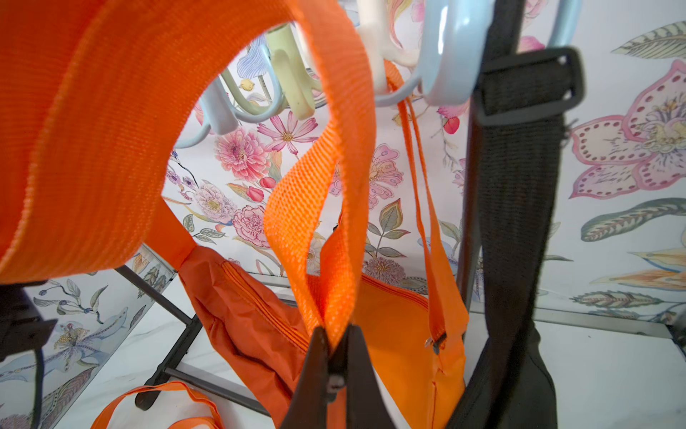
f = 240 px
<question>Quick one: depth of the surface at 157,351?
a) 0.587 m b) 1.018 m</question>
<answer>a</answer>
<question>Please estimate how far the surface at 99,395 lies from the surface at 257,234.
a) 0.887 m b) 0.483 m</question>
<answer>b</answer>
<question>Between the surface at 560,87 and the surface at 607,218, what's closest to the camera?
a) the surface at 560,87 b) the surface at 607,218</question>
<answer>a</answer>
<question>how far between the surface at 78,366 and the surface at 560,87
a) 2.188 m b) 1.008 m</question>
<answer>b</answer>
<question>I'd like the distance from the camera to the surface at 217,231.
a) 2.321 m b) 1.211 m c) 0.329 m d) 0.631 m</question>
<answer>d</answer>
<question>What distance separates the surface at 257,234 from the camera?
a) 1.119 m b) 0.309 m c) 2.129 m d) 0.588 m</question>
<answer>d</answer>
